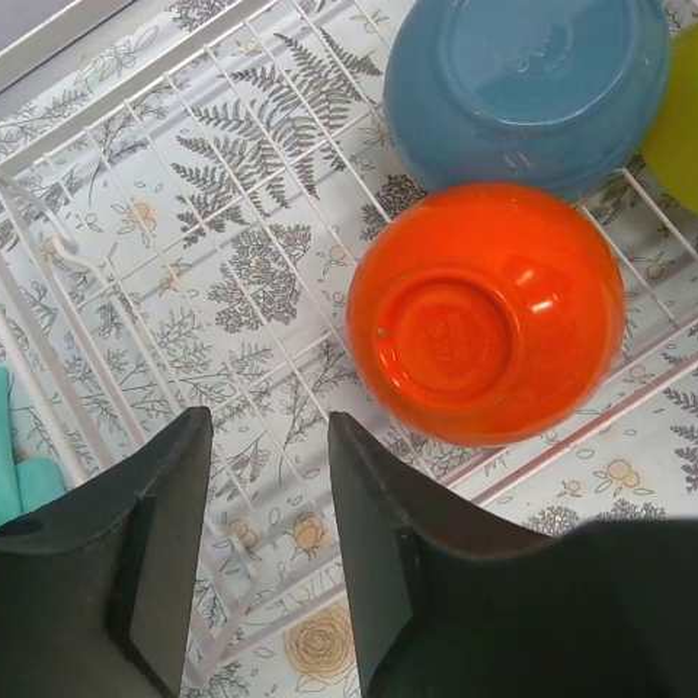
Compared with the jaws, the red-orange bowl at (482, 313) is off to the right.
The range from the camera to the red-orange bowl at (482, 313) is 19 centimetres.
